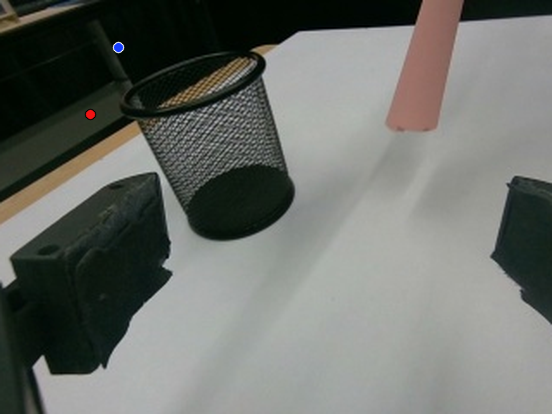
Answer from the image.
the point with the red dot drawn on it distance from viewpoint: 176 cm
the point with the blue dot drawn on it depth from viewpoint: 180 cm
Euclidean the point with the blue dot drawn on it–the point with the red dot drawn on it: 34 cm
